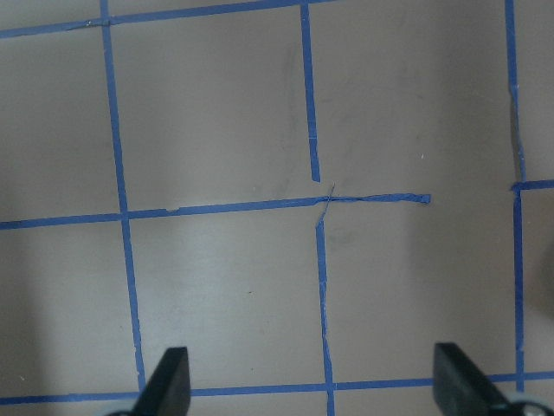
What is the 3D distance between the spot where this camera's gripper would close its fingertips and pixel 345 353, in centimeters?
38.7

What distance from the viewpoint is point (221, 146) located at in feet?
1.640

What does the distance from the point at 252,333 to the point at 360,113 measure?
0.309 meters

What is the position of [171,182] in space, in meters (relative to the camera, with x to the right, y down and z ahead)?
(-0.135, -0.032, 0.507)

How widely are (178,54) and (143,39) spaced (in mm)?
47

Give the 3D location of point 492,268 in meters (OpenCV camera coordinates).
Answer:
(0.264, 0.074, 0.498)

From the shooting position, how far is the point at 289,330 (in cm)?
51.9

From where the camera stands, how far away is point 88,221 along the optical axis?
0.515 meters

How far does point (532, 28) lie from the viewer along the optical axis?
0.467m

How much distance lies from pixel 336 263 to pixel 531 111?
0.294 meters

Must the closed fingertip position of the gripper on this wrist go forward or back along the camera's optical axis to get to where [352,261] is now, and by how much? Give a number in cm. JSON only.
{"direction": "forward", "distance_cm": 34.6}

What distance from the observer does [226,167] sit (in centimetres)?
50.2

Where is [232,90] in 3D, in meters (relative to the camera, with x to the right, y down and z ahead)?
(-0.057, -0.143, 0.492)

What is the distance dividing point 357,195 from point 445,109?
14.5 centimetres

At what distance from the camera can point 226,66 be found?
490mm

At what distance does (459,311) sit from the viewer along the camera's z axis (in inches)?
19.88

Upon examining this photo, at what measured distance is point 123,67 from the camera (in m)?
0.495

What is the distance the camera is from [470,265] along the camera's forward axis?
499 millimetres

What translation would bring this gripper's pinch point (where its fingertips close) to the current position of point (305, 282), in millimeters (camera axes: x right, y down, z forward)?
(22, 37, 352)

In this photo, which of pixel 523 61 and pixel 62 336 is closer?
pixel 523 61

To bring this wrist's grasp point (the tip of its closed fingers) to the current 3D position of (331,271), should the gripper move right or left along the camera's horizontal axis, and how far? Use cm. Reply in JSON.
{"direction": "right", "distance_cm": 5.4}

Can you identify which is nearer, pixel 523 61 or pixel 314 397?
pixel 523 61

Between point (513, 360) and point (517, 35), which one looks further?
point (513, 360)

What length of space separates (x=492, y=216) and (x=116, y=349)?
1.675ft

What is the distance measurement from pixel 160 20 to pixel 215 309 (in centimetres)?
36.6
